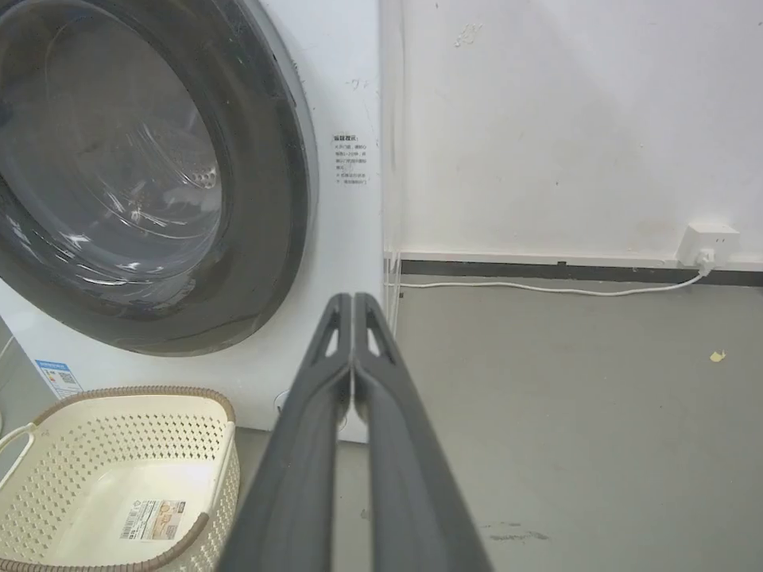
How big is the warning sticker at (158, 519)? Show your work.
Real size ≈ 8.1 cm
Edge pixels: (125, 519), (180, 519)
Apparent size = 180 - 125 = 55 px
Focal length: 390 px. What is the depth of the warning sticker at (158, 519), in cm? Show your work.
Distance = focal length * real size / apparent size = 390 * 8.1 / 55 = 57.4 cm
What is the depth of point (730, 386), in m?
0.663
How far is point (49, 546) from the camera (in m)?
0.513
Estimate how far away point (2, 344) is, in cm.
93.2
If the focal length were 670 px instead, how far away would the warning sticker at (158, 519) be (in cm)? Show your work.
Distance = focal length * real size / apparent size = 670 * 8.1 / 55 = 98.7 cm
